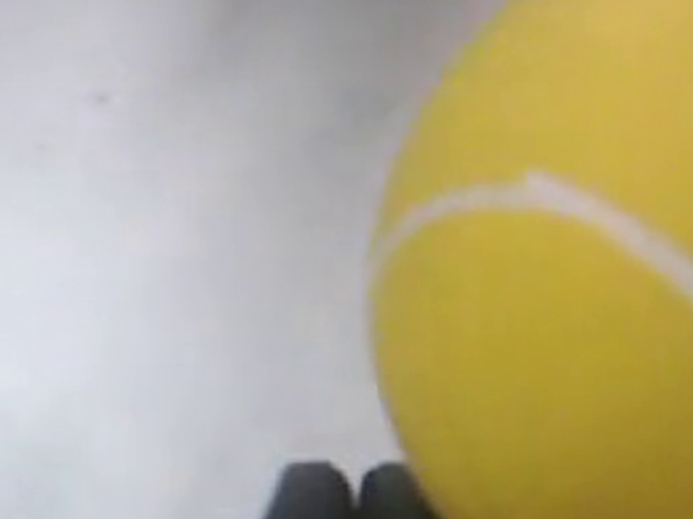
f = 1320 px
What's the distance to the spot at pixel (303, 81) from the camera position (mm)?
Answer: 156 mm
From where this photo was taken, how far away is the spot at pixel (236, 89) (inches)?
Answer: 6.3 in
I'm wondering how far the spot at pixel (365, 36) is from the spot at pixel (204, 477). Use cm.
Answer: 6.4 cm
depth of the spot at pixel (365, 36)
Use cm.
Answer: 15.1 cm
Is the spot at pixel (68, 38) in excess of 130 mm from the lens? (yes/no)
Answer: yes
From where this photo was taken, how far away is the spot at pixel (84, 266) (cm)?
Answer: 17.7 cm
